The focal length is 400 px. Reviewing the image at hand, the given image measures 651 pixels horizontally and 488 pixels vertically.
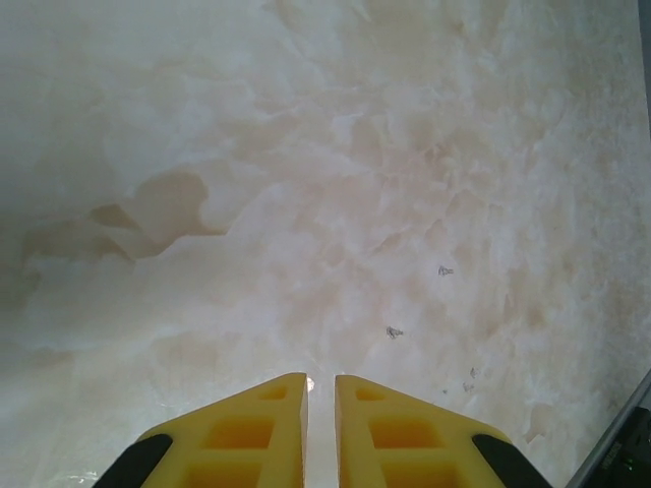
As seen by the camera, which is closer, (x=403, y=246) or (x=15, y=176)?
(x=15, y=176)

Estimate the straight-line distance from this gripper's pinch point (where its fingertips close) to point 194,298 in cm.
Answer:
7.2

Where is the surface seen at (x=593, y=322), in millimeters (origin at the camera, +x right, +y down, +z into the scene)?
(254, 70, 366)

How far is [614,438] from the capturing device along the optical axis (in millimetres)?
389

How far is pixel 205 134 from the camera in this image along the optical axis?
15.1 centimetres

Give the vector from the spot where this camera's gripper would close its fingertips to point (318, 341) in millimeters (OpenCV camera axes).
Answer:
(-1, 8, 86)

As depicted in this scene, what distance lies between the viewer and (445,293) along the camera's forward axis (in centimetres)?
23.5

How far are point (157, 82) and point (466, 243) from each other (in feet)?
0.63

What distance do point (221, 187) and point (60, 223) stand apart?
5.5 centimetres

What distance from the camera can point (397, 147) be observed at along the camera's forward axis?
0.21 m

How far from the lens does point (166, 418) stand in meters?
0.14

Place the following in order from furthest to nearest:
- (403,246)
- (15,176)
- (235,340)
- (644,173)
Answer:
1. (644,173)
2. (403,246)
3. (235,340)
4. (15,176)

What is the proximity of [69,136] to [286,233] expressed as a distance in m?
0.09

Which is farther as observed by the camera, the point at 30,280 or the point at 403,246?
the point at 403,246

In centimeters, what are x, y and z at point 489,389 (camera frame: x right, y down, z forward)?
(11.2, 9.4, 26.1)

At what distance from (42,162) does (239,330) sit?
87 mm

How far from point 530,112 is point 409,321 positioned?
0.662ft

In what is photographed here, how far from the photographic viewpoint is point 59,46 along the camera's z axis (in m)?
0.12

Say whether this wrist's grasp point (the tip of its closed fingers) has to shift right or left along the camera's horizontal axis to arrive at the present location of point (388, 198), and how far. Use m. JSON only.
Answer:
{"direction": "right", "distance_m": 0.035}

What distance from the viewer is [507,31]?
0.28 metres

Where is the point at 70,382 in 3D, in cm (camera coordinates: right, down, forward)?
(-7.7, 4.2, 12.3)

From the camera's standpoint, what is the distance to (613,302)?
0.40 meters

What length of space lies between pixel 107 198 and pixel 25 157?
24mm

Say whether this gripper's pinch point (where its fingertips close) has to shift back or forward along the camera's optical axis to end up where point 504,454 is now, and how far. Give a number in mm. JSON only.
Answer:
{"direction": "back", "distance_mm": 35}

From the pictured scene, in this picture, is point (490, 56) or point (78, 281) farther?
point (490, 56)

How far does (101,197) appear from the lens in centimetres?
12.9

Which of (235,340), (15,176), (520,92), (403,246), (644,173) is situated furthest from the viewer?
(644,173)
